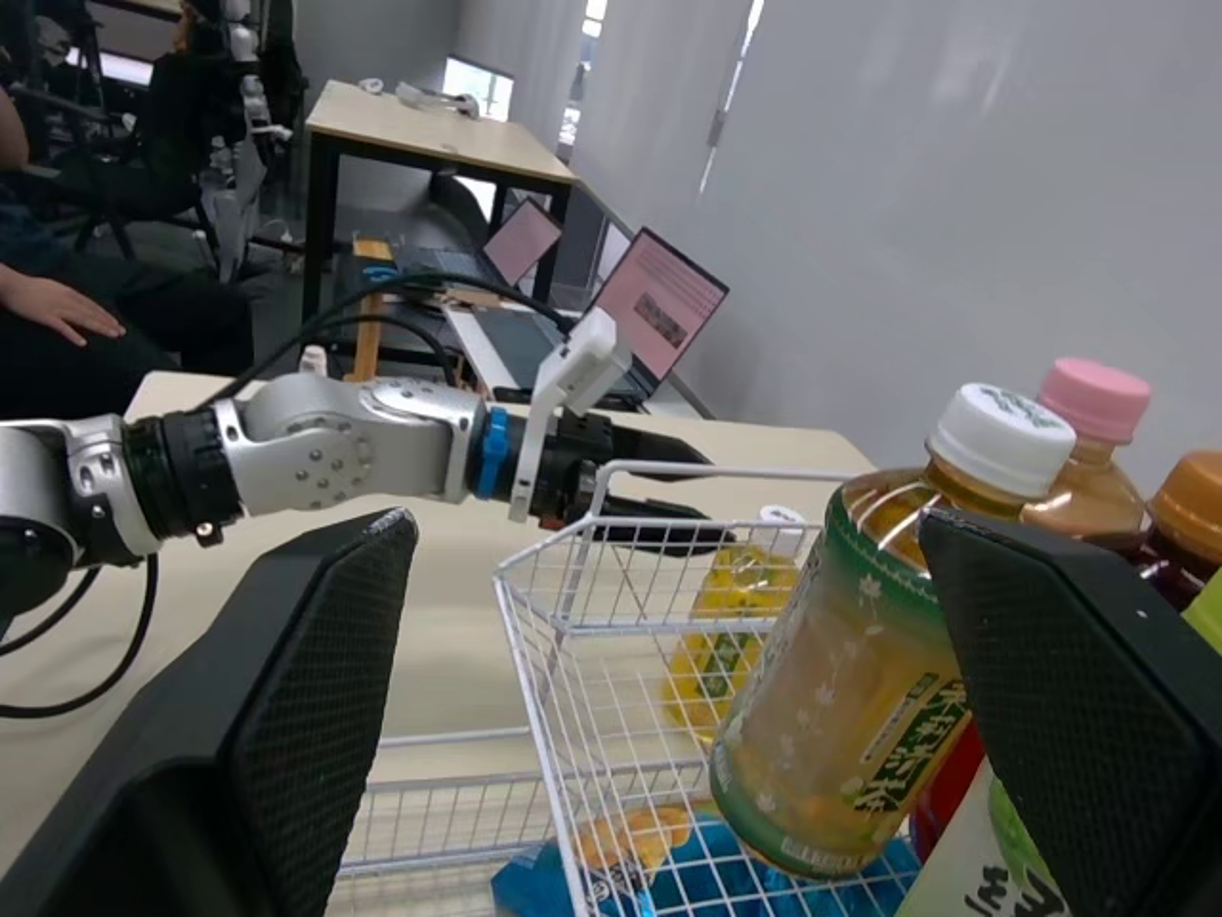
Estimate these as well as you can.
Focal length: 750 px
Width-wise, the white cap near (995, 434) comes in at 1.1 in.
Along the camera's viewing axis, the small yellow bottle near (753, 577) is 16.9 in out.
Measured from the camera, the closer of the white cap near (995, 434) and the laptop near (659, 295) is the white cap.
